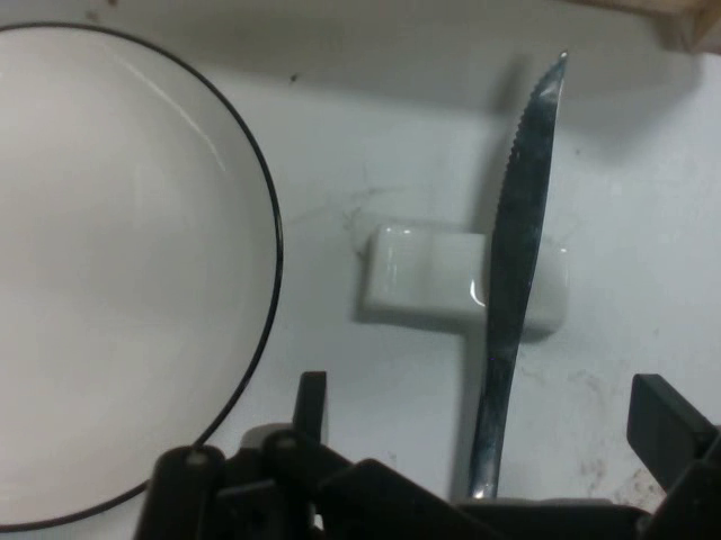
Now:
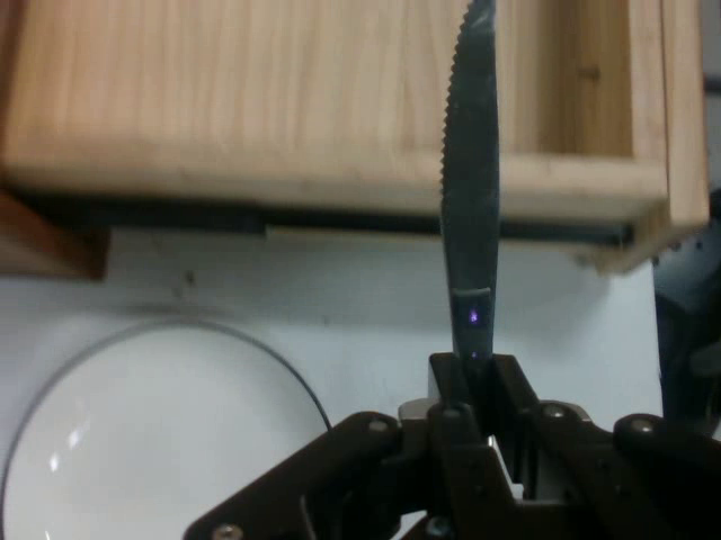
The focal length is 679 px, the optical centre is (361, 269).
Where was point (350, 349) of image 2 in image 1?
[323, 120]
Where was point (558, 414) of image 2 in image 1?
on the gripper
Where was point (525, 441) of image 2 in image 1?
on the gripper
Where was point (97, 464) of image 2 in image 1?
out of view
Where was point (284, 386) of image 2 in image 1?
[219, 145]
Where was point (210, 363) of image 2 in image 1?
[119, 103]
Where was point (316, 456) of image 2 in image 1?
on the gripper
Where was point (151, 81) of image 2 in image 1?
out of view
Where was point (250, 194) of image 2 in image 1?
out of view
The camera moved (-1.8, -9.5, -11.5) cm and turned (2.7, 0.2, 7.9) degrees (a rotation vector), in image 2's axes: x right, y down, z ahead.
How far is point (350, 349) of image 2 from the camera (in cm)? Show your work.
Same point in image 1: (323, 120)
Lens distortion: small
With the camera's turn undone = (323, 120) rotated by (-2.7, -0.2, -7.9) degrees = (303, 160)
Parallax in y = 160 − 349 = -189 px
Pixels from centre = 160 − 269 = -109 px
Depth = (focal length × move down − pixels from centre × move ahead) ÷ parallax = (679 × (-9.5) − (-109) × (-11.5)) ÷ (-189) = (-6450.5 − 1253.5) ÷ (-189) = -7704 ÷ (-189) = 40.8 cm
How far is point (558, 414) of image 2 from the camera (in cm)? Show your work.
Same point in image 1: it moves with the camera, so can't triangulate
Estimated depth ≈ 13.7 cm
